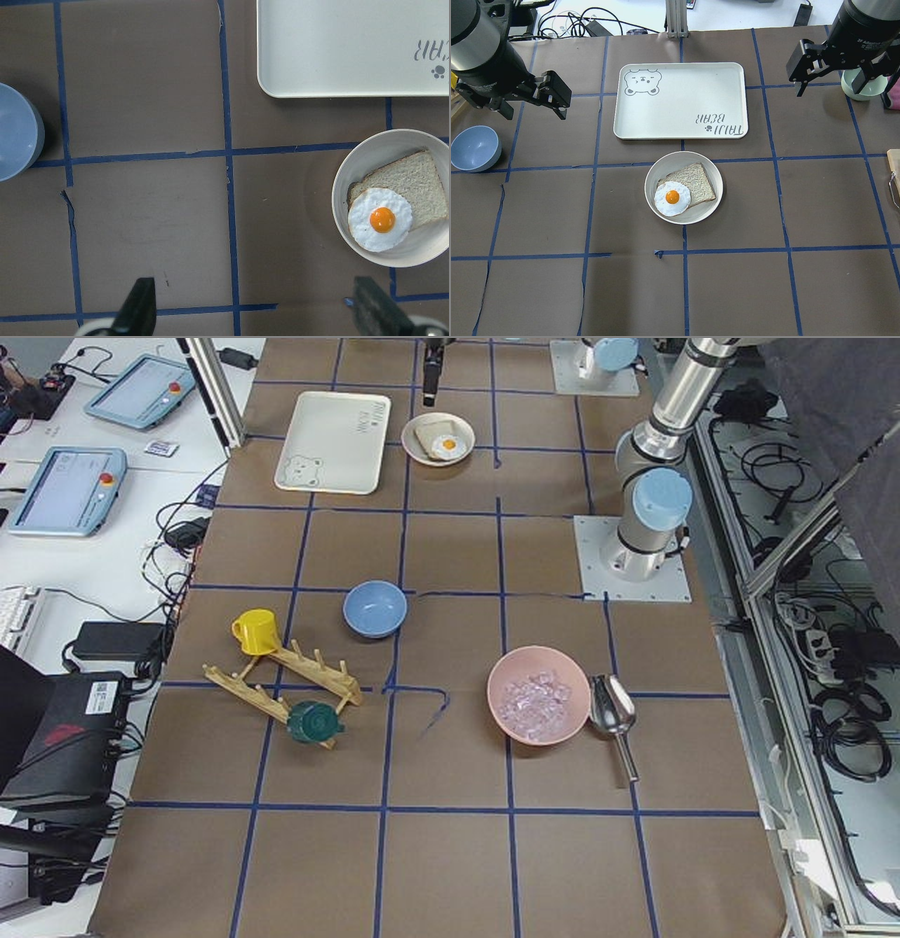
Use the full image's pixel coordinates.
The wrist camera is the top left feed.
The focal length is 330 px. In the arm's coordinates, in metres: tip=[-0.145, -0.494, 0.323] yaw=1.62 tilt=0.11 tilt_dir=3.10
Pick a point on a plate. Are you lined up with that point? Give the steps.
Plate: pixel (421, 256)
Going straight down, the gripper lands at: (234, 205)
Offset right in the picture ~ 0.271 m
Offset up in the picture ~ -0.077 m
Picture right, in the arm's axes = (cos(yaw), sin(yaw)) = (cos(1.62), sin(1.62)) = (-0.049, 0.999)
Picture up, in the arm's axes = (-sin(yaw), cos(yaw)) = (-0.999, -0.049)
Move = offset right * picture right + offset up * picture up = 0.271 * (-0.049, 0.999) + (-0.077) * (-0.999, -0.049) = (0.064, 0.275) m
Goal = tip + move = (-0.145, -0.494) + (0.064, 0.275) = (-0.081, -0.219) m
Length of the move = sqrt(0.064**2 + 0.275**2) = 0.282 m
Lined up (within 0.02 m)? 0.282 >= 0.02, so no
